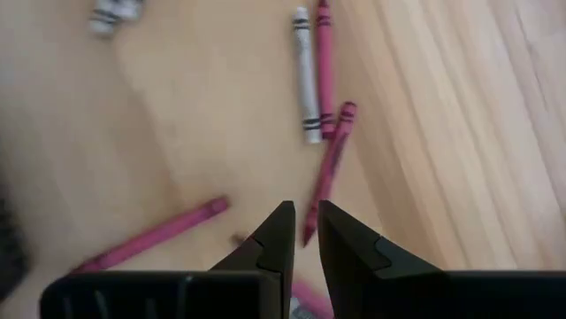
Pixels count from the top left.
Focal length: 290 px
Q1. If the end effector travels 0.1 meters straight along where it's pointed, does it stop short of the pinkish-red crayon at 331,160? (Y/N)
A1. N

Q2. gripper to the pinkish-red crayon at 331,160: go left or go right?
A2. right

